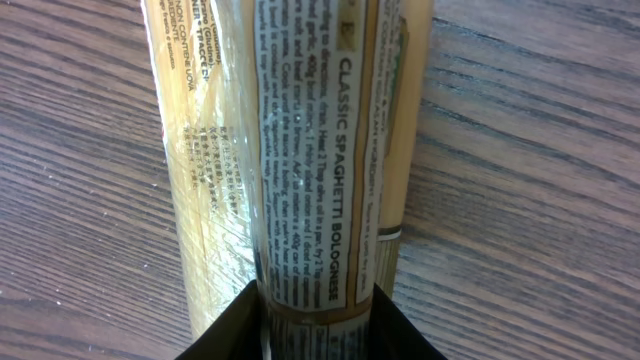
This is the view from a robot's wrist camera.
The camera's distance to the surface at (141, 180) comes out to 124 millimeters.
Looking through the camera, the surface at (38, 331) is about 160 millimeters away.
Between the surface at (38, 331) and the surface at (566, 51), the distance is 245 millimeters.
The z-distance from the camera to the surface at (58, 33) is 113 millimeters.
